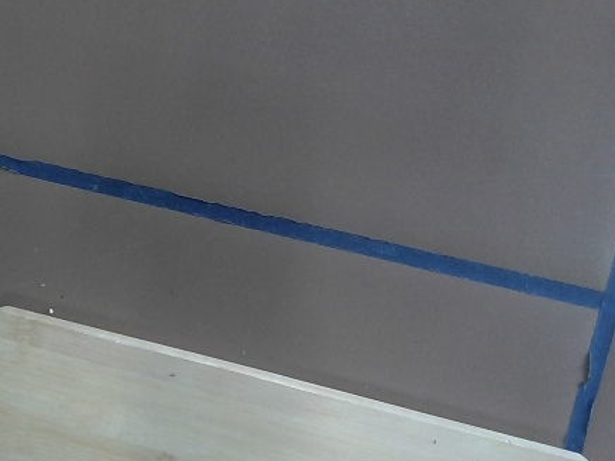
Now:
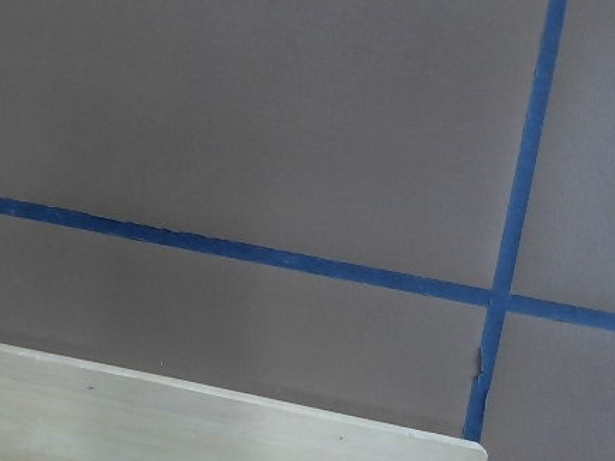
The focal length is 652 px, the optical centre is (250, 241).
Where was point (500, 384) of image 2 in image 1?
[608, 393]
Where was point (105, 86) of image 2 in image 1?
[195, 58]
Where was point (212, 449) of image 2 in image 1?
[296, 445]
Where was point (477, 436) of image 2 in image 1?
[579, 447]
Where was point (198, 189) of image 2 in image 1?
[290, 171]
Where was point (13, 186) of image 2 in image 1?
[96, 161]
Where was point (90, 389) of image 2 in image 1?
[171, 377]
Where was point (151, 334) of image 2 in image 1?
[234, 322]
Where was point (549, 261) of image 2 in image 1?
out of view
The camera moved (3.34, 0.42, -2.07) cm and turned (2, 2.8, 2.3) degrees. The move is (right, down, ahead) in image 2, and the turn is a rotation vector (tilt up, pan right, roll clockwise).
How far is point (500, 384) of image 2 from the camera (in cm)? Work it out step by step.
Same point in image 1: (608, 393)
Lens distortion: small
Without the rotation = (608, 393) rotated by (-2, -2.8, -2.3) degrees = (576, 399)
Parallax in x = 576 − 500 = 76 px
Pixels from centre = 576 − 250 = 326 px
Depth = (focal length × move right − pixels from centre × move ahead) ÷ parallax = (652 × 3.34 − 326 × (-2.07)) ÷ 76 = (2177.68 − (-674.82)) ÷ 76 = 2852.5 ÷ 76 = 37.5 cm
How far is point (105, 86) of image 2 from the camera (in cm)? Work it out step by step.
Same point in image 1: (195, 58)
Lens distortion: small
Without the rotation = (195, 58) rotated by (-2, -2.8, -2.3) degrees = (157, 84)
Parallax in x = 157 − 105 = 52 px
Pixels from centre = 157 − 250 = -93 px
Depth = (focal length × move right − pixels from centre × move ahead) ÷ parallax = (652 × 3.34 − (-93) × (-2.07)) ÷ 52 = (2177.68 − 192.51) ÷ 52 = 1985.17 ÷ 52 = 38.2 cm
